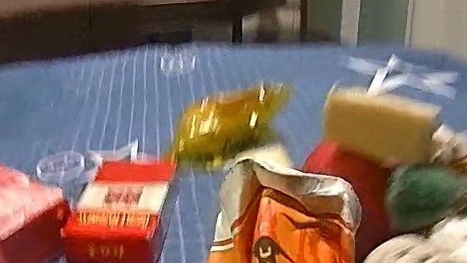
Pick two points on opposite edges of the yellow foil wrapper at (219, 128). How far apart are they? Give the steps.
Real size: about 10.4 cm
Edges: (169, 149), (287, 102)
Size in pixels = sqrt((287 - 169)^2 + (149 - 102)^2) = 127 px
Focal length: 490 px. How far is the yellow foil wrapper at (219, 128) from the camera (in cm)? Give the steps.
Distance from the camera = focal length * real size / size in pixels = 490 * 10.4 / 127 = 40.1 cm
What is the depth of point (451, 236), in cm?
21.3
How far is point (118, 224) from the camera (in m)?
0.268
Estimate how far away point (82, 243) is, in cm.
26.2
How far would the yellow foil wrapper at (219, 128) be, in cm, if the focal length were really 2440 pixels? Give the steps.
Distance from the camera = focal length * real size / size in pixels = 2440 * 10.4 / 127 = 199.8 cm
